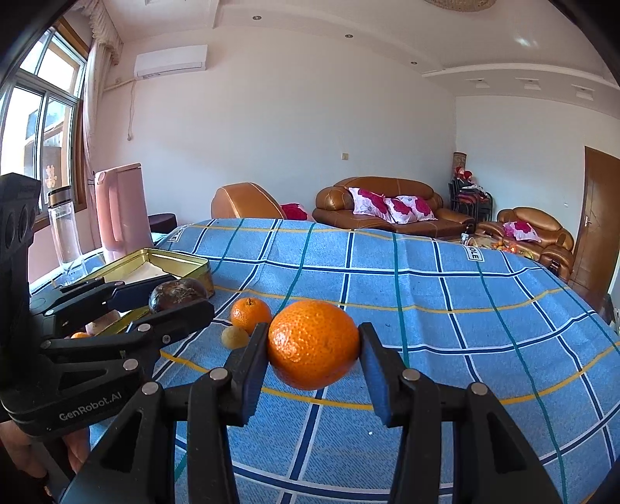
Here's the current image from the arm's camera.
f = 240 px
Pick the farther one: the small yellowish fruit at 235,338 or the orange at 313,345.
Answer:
The small yellowish fruit is farther.
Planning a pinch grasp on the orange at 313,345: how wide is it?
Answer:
Best guess: 0.041 m.
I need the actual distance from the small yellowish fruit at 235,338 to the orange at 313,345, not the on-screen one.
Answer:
Somewhere around 0.155 m.
